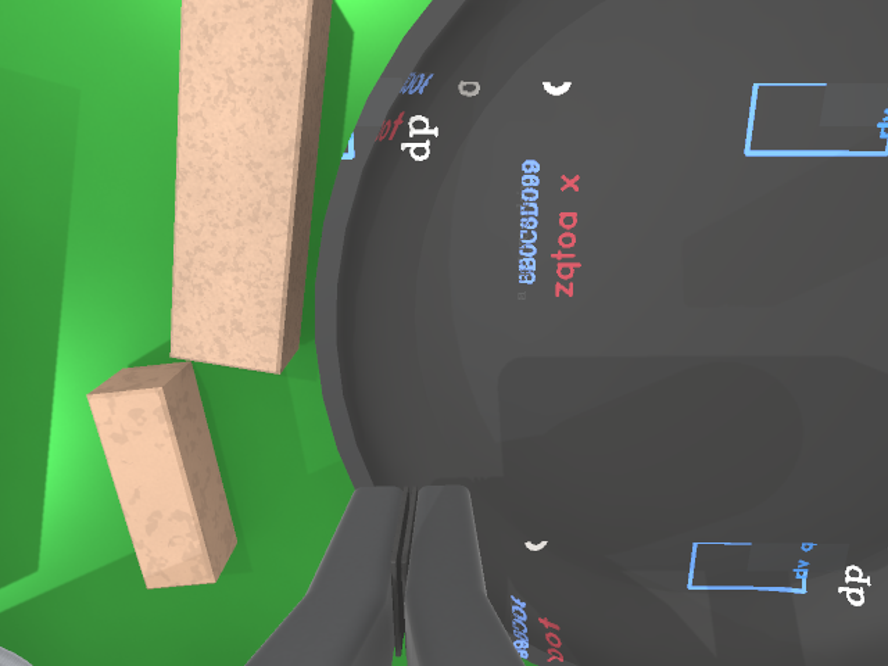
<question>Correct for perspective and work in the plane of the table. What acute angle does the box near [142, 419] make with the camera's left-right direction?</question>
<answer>About 83 degrees</answer>
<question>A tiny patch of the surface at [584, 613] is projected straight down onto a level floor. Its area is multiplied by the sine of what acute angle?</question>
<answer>About 53 degrees</answer>
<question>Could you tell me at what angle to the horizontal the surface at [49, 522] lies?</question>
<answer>About 0 degrees</answer>
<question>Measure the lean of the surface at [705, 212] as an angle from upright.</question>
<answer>About 90 degrees</answer>
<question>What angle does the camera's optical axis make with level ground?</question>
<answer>About 72 degrees</answer>
